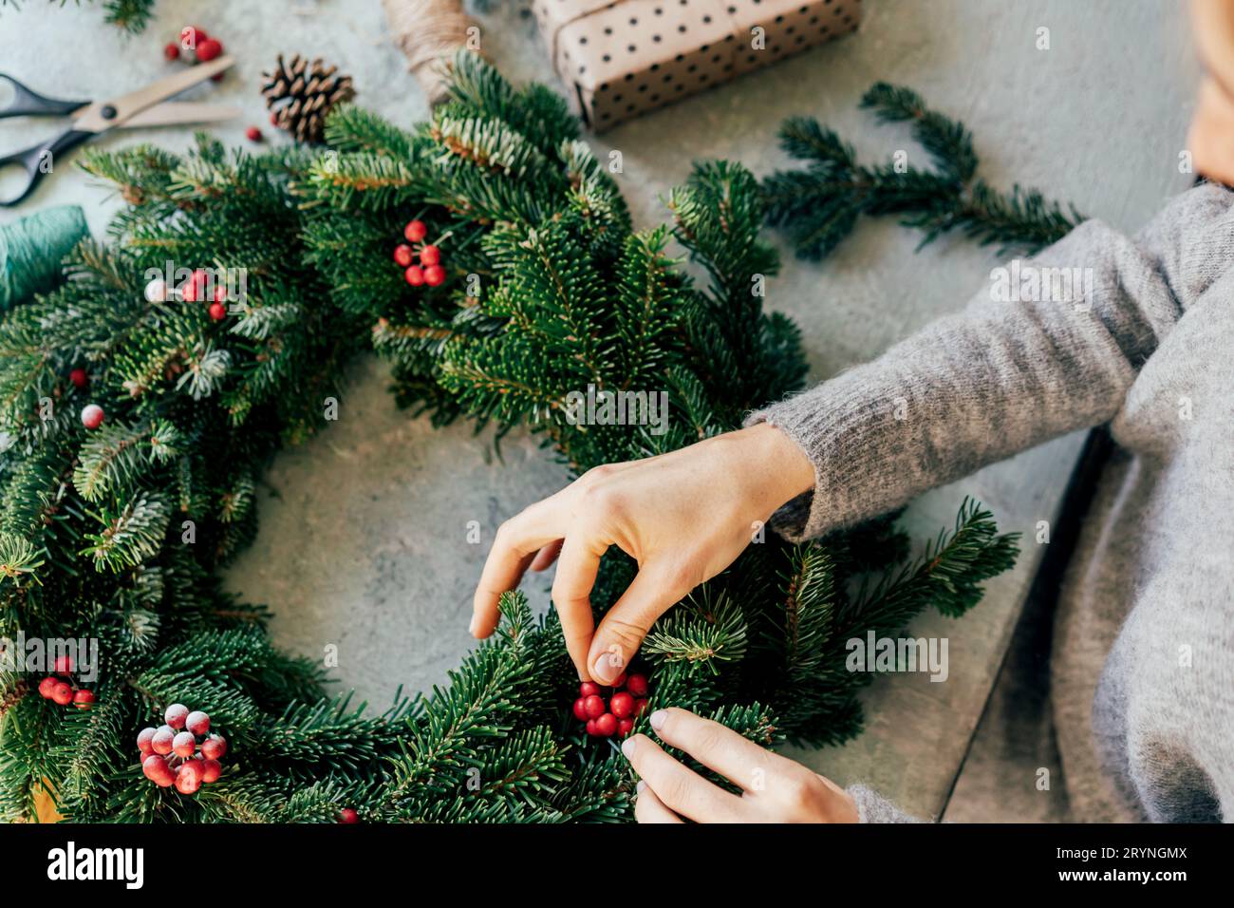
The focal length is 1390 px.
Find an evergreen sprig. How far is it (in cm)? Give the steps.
Position in the image: (901, 185)
Opposite edges: (773, 173), (1081, 215)
Size in the image = sqrt((1081 - 773)**2 + (215 - 173)**2) = 311 px
Real size ~ 18.6 cm
Distance from the camera = focal length * real size / size in the image = 1390 * 18.6 / 311 = 83.1 cm
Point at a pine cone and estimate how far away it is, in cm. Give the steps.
Position in the image: (304, 95)
Opposite edges: (266, 105), (350, 83)
Size in the image = sqrt((350 - 266)**2 + (105 - 83)**2) = 87 px
Real size ~ 5.2 cm
Distance from the camera = focal length * real size / size in the image = 1390 * 5.2 / 87 = 83.1 cm
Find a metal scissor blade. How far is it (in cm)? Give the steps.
Position in the image: (146, 97)
Opposite edges: (74, 128), (234, 58)
Size in the image = sqrt((234 - 74)**2 + (128 - 58)**2) = 175 px
Real size ~ 10.4 cm
Distance from the camera = focal length * real size / size in the image = 1390 * 10.4 / 175 = 82.6 cm
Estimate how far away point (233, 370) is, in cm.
73.2
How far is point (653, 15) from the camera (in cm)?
81.7
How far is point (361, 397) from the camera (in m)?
0.806
